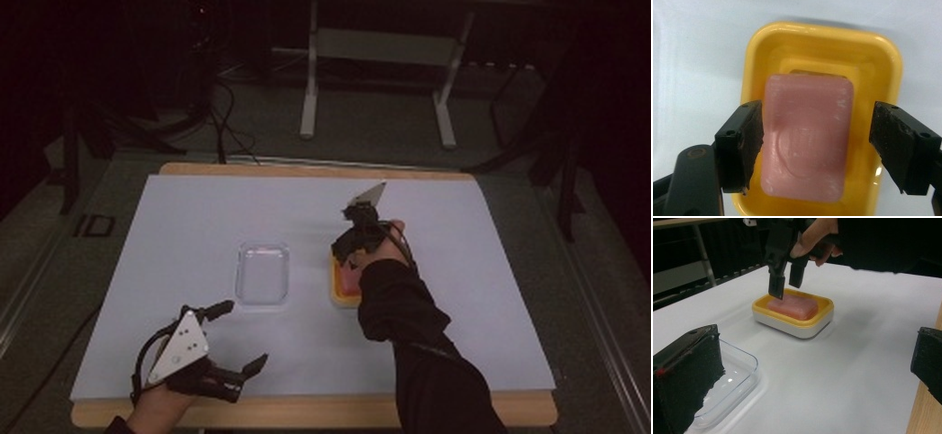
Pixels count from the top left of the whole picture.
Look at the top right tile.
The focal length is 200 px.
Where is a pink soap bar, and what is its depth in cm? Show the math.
Location: (809, 134)
Edges: (797, 198), (810, 74)
Span in pixels = sqrt((810 - 797)**2 + (198 - 74)**2) = 125 px
Real span ~ 7.6 cm
Distance from the camera = focal length * real span / span in pixels = 200 * 7.6 / 125 = 12.2 cm
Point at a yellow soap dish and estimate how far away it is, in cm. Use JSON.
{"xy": [873, 56], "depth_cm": 12.1}
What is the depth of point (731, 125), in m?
0.078
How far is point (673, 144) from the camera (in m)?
0.166
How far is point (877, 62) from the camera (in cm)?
12.3
